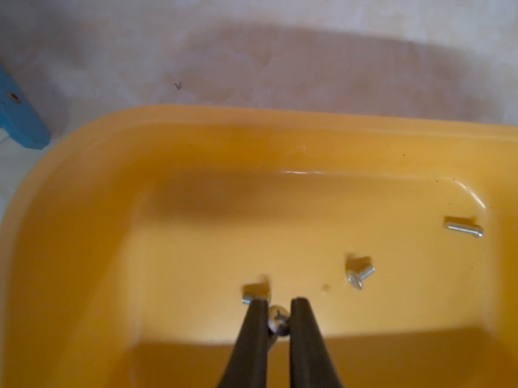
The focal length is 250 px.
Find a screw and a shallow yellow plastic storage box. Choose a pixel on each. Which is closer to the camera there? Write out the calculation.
Screw: pixel (474, 230), depth ≈ 15.8 cm
Shallow yellow plastic storage box: pixel (177, 204), depth ≈ 13.7 cm
Depths: 13.7 < 15.8
Closer: shallow yellow plastic storage box
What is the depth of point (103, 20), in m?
0.139
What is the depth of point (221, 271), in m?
0.140
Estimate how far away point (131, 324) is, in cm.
13.2
